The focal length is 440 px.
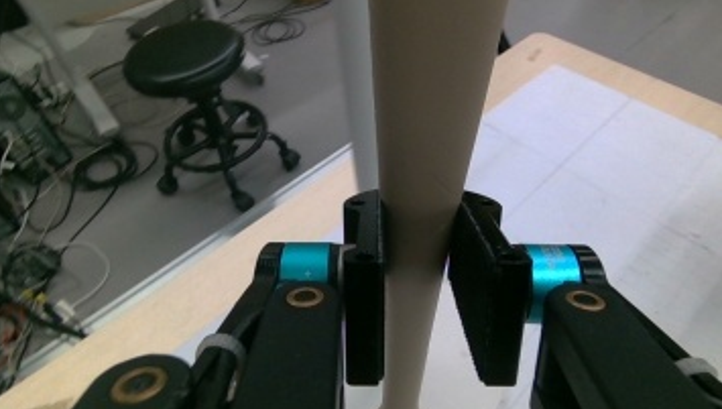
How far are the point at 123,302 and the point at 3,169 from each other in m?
0.529

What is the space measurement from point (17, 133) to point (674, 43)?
2446mm

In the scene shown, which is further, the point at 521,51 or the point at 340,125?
the point at 340,125

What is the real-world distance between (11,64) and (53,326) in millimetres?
1294

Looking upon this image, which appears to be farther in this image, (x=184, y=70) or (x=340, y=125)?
(x=340, y=125)

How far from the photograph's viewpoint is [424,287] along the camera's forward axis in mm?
121

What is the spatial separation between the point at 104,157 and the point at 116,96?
356 mm

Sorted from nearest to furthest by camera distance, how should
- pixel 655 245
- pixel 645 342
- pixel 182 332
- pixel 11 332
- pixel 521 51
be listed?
1. pixel 645 342
2. pixel 182 332
3. pixel 655 245
4. pixel 521 51
5. pixel 11 332

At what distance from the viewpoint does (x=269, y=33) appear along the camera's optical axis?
198.2 cm

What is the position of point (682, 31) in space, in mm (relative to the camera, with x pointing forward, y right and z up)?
(1878, 1406, 757)

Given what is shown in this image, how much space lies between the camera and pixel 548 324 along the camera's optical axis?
0.232 feet

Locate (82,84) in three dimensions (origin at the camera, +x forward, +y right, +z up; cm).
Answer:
(167.8, -104.3, 45.0)

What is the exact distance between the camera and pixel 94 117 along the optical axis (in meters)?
1.551

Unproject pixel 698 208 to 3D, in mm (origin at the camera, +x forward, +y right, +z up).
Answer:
(499, 394, -5)

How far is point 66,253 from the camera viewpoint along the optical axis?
1.311 metres

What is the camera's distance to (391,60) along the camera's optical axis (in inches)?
2.80

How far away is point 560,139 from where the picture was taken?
58.3 cm

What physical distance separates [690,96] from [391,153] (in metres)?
0.762

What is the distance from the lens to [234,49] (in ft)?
3.733

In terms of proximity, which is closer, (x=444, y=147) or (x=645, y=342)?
(x=645, y=342)

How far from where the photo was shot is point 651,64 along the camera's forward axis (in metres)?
1.744

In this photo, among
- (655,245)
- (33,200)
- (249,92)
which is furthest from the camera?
(249,92)

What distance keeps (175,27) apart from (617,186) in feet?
3.772
